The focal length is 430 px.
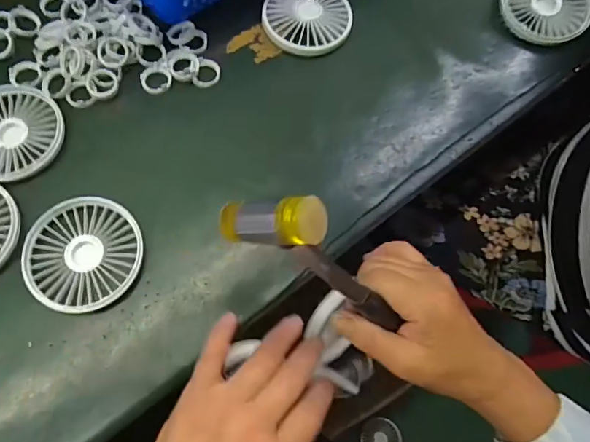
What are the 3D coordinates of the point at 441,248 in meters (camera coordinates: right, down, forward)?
(0.177, 0.033, 0.557)

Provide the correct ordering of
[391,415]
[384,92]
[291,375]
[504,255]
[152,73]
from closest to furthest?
[291,375] < [152,73] < [384,92] < [504,255] < [391,415]

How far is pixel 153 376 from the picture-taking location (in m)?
0.306

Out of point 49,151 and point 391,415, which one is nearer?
point 49,151

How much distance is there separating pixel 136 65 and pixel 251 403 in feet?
0.971

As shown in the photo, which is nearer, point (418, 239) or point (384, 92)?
point (384, 92)

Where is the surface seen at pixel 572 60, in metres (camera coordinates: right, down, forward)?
(0.258, -0.152, 0.434)

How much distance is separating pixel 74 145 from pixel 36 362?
0.575 ft

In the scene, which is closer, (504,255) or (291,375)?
(291,375)

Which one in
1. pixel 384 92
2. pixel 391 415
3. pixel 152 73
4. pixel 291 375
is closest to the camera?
pixel 291 375

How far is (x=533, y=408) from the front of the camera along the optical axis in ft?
0.986

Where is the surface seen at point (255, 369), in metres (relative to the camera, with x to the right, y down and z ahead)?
(-0.027, 0.096, 0.282)

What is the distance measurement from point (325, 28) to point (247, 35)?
0.073 m

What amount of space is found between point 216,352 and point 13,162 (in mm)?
226

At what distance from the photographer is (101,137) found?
0.360 m

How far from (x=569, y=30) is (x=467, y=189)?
0.651ft

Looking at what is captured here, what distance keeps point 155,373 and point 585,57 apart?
1.568 feet

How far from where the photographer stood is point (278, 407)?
278 millimetres

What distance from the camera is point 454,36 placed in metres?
0.433

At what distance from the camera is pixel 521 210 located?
555 mm

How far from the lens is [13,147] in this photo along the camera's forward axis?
1.085 feet

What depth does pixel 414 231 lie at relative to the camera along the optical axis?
0.566 metres

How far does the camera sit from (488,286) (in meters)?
0.575
